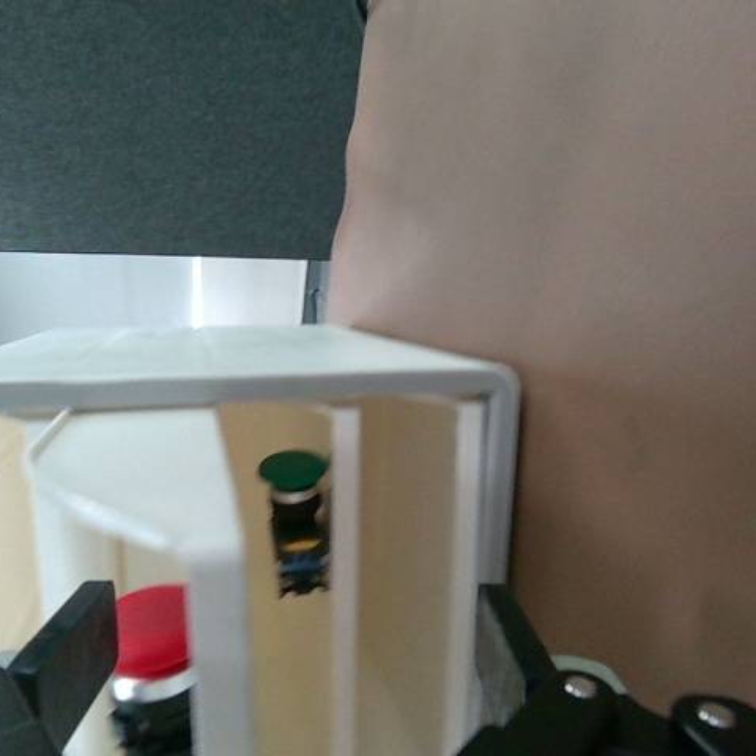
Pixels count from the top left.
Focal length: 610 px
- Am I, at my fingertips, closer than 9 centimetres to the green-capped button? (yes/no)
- No.
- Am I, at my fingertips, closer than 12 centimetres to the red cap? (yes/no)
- Yes.
